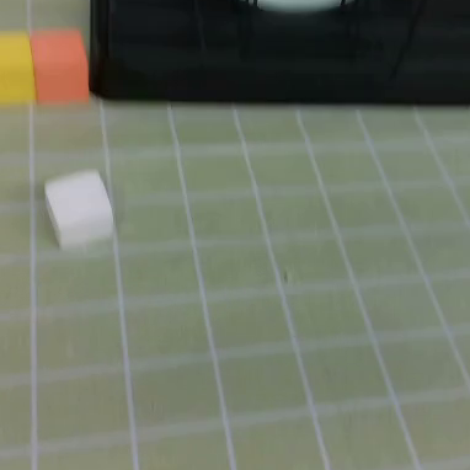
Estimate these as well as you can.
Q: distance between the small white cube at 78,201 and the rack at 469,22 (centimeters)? roughly 40.7 centimeters
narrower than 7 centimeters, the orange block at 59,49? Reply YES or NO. YES
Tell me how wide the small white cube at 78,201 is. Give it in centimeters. roughly 3.7 centimeters
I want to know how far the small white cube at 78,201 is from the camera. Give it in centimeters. roughly 45.9 centimeters
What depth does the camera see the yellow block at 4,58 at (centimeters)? roughly 52.1 centimeters
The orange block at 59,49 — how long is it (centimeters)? roughly 5.2 centimeters
